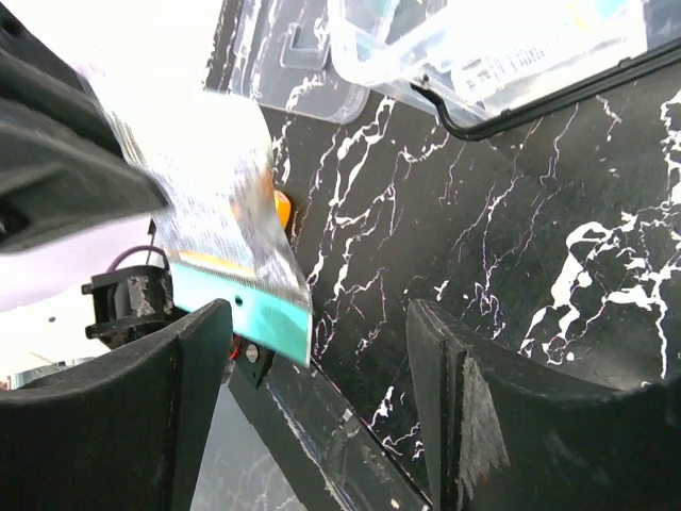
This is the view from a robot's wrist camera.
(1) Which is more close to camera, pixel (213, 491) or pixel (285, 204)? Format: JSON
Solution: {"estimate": "pixel (285, 204)"}
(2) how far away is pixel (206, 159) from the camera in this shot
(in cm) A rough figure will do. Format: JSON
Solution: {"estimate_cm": 11}
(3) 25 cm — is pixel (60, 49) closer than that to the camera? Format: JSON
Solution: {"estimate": false}
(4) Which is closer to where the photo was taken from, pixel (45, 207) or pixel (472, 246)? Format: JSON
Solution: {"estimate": "pixel (45, 207)"}
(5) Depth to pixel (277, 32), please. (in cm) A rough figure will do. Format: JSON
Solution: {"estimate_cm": 47}
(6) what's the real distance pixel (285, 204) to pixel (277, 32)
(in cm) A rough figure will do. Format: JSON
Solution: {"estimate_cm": 20}
